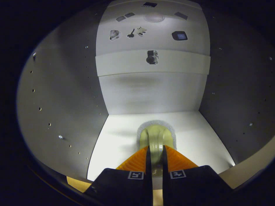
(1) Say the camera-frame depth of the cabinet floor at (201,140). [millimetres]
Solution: Roughly 184 millimetres.
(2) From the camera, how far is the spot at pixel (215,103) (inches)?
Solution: Roughly 7.8 inches.
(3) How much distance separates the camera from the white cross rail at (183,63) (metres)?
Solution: Roughly 0.220 metres.
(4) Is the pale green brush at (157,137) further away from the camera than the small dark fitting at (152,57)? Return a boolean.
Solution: False
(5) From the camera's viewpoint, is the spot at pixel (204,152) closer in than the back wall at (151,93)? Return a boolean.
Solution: True
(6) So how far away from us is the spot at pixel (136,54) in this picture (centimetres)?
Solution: Roughly 22.4 centimetres.
